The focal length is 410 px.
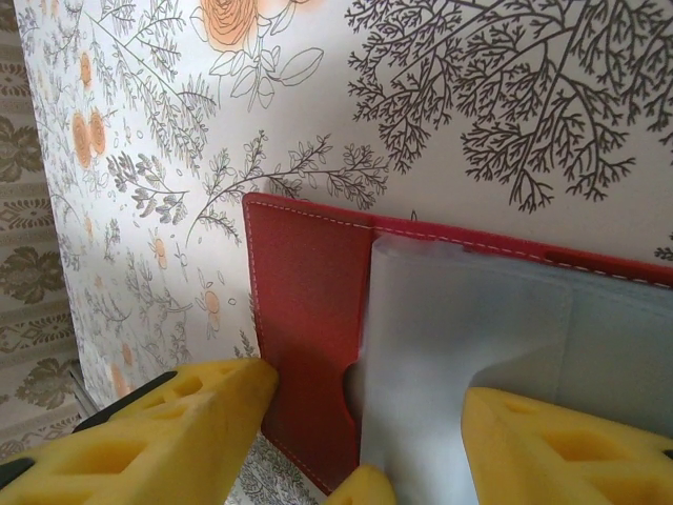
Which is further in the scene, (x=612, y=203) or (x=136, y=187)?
(x=136, y=187)

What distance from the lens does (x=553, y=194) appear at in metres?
0.080

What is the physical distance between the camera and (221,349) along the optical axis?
197mm

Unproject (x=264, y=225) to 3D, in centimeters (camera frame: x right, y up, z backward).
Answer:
(-2.7, 0.9, -14.7)

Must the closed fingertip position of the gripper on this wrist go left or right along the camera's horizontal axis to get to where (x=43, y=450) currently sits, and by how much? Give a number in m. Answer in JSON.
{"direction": "left", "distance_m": 0.049}

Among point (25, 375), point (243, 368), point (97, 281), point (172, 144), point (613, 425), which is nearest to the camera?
point (613, 425)

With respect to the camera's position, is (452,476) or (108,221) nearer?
(452,476)

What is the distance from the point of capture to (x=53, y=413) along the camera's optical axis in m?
0.515

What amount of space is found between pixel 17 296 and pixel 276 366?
464 millimetres

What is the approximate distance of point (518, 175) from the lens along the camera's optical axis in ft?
0.277

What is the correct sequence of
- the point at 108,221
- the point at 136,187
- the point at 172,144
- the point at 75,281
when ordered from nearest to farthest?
the point at 172,144 → the point at 136,187 → the point at 108,221 → the point at 75,281

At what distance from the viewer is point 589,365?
7.9 centimetres

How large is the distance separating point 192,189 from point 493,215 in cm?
14.1

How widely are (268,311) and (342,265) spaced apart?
0.048m

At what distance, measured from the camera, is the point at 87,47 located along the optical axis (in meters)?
0.251

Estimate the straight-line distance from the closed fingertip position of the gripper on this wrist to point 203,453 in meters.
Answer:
0.031

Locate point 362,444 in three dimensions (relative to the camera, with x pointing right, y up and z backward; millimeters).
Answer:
(7, -60, -128)

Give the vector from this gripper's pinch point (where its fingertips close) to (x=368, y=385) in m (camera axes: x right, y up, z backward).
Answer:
(0.007, -0.003, -0.027)

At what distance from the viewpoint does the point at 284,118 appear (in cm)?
13.3

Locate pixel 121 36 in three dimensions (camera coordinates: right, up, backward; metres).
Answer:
(-0.114, 0.113, -0.213)

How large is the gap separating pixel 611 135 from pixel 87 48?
0.955ft

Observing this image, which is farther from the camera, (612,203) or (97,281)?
(97,281)

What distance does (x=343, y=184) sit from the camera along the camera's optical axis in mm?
120

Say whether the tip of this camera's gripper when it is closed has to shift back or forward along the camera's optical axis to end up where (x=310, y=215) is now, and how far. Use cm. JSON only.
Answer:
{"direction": "forward", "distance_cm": 3.4}

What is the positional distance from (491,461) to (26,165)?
54.7cm

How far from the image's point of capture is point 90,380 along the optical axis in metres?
0.432

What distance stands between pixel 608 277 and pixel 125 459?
9.3 cm
